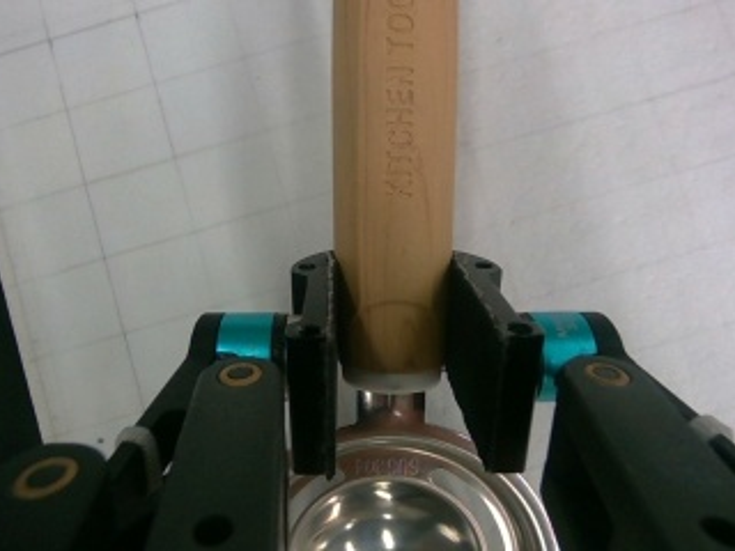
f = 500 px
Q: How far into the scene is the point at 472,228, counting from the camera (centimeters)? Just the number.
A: 12.4
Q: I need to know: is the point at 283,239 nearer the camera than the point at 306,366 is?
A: no
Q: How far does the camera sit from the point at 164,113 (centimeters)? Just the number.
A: 12.4
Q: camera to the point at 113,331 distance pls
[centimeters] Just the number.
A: 12.0
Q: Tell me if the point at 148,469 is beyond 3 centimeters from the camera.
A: yes
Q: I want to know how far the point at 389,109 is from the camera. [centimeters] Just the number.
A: 8.8
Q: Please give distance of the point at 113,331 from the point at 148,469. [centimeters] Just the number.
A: 6.9
